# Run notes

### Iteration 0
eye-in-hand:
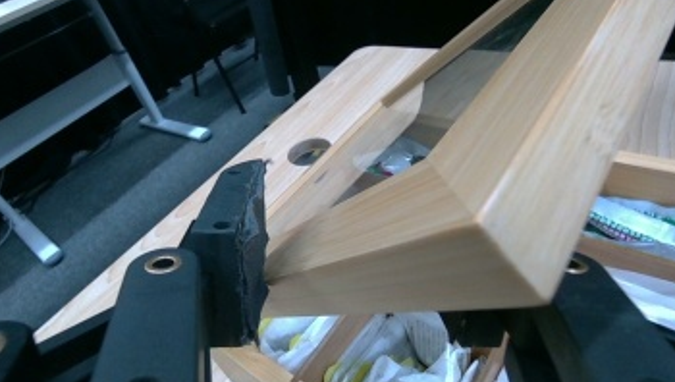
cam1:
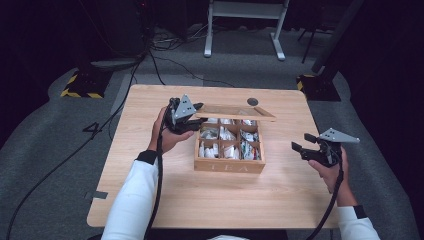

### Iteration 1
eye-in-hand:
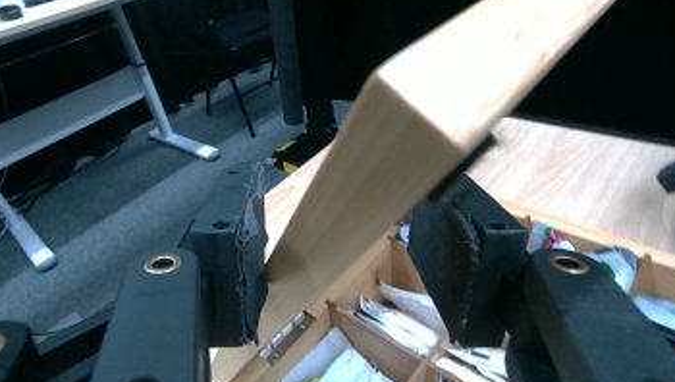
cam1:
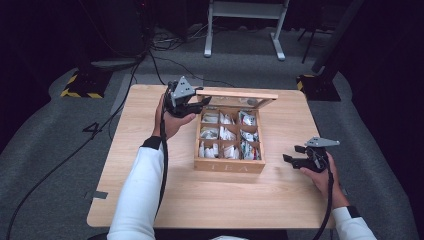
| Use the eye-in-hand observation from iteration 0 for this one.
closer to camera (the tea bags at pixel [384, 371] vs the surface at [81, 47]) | tea bags at pixel [384, 371] |
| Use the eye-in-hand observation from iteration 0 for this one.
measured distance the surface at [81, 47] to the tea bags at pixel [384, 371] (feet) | 6.9 |
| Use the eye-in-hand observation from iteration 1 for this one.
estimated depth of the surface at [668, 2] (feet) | 1.4 |
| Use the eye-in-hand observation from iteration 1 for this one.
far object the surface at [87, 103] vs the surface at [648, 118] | surface at [87, 103] |
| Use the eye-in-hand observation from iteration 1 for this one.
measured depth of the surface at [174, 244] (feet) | 4.7 |
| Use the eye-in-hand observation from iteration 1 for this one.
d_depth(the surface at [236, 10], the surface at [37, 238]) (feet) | 2.0 |
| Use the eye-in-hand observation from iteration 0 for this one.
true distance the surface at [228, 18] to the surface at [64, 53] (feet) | 2.4 |
